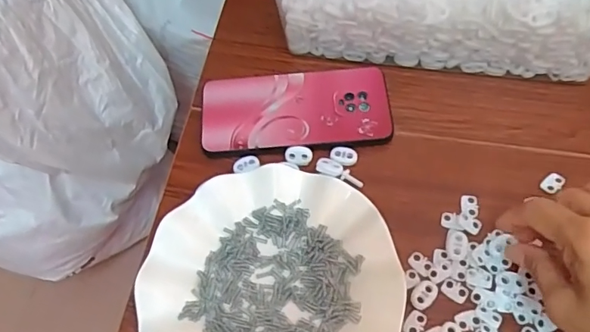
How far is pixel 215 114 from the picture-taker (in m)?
0.43

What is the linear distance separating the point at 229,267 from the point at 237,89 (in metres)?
0.17

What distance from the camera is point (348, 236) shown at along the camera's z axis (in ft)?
1.21

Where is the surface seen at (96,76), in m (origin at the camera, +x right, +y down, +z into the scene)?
(-0.255, -0.115, 0.625)

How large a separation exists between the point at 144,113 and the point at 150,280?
37.5cm

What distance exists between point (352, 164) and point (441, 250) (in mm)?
99

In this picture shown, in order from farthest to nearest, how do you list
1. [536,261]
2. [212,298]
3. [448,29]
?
1. [448,29]
2. [212,298]
3. [536,261]

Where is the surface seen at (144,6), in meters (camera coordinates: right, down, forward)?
(-0.236, -0.250, 0.763)

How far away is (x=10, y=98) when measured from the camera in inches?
21.20

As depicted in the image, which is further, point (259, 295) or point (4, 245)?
point (4, 245)

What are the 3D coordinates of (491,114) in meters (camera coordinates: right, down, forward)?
(0.173, -0.045, 0.428)

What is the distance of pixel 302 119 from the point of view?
1.387 feet

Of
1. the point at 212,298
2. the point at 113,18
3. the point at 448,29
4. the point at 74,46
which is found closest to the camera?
the point at 212,298

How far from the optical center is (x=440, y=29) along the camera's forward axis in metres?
0.41

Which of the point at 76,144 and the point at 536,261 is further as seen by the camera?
the point at 76,144

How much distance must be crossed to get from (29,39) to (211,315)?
0.40 meters

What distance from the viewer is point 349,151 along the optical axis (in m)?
0.41

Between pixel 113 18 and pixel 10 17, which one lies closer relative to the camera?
pixel 10 17

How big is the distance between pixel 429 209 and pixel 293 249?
0.373ft

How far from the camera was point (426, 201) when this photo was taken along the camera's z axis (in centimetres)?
39.4

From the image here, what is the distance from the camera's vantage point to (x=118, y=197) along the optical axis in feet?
2.30

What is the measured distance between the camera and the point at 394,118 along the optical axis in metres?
0.43

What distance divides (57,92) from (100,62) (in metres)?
0.08
